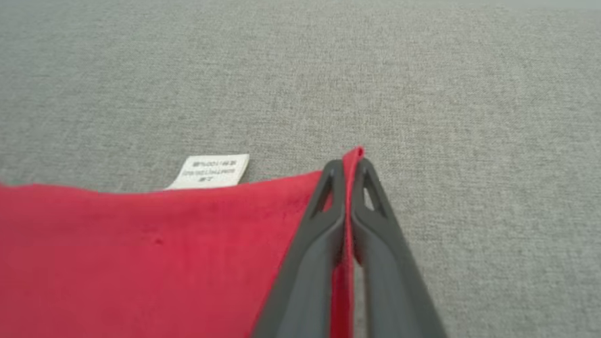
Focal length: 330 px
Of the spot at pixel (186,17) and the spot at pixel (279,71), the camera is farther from the spot at pixel (186,17).
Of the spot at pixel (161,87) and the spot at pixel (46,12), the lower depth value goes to the spot at pixel (161,87).
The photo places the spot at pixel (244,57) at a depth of 0.187 m.
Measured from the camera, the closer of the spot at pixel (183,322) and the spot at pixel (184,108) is the spot at pixel (183,322).
